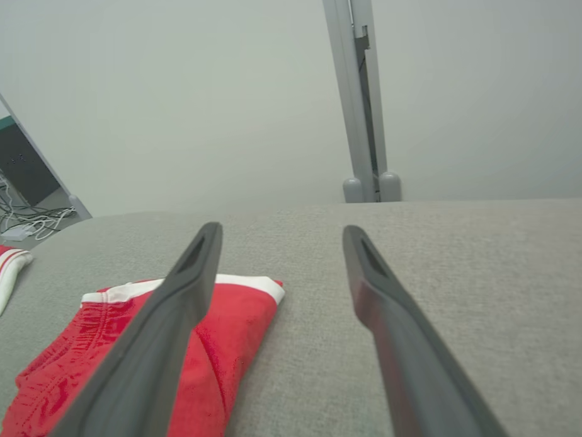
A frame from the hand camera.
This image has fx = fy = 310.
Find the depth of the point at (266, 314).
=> Somewhere near 0.203m.
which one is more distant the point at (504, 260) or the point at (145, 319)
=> The farther one is the point at (504, 260).
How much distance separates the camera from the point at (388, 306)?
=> 0.076m from the camera.
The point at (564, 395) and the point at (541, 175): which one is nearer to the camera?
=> The point at (564, 395), I think.
